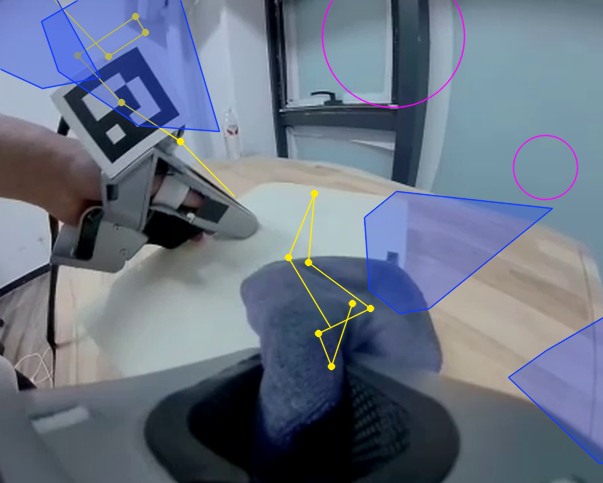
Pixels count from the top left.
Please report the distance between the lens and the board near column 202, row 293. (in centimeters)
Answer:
Around 15.6 cm.
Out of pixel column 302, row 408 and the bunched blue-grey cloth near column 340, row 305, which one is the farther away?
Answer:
The bunched blue-grey cloth near column 340, row 305 is further away.
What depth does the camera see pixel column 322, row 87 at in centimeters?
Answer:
Approximately 107.3 cm.
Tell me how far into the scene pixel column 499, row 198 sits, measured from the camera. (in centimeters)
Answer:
About 61.9 cm from the camera.
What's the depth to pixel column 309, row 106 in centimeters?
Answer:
I'd estimate 114.3 cm.
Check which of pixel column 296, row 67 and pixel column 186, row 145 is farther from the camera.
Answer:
Pixel column 186, row 145 is further away.
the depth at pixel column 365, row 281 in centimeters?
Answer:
12.7 cm or so.
